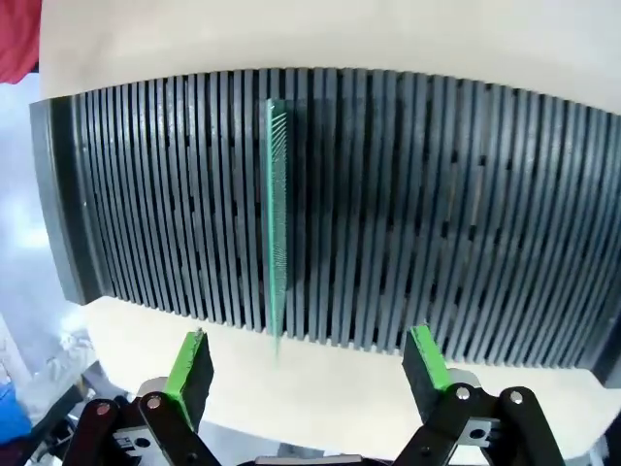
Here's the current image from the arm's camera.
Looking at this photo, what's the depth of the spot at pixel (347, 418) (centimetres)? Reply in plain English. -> Seen from the camera, the spot at pixel (347, 418) lies at a depth of 27.7 centimeters.
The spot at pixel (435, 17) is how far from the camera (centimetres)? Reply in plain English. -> The image puts the spot at pixel (435, 17) at a depth of 16.4 centimeters.
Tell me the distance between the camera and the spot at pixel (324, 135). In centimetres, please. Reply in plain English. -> The spot at pixel (324, 135) has a depth from the camera of 18.5 centimeters.
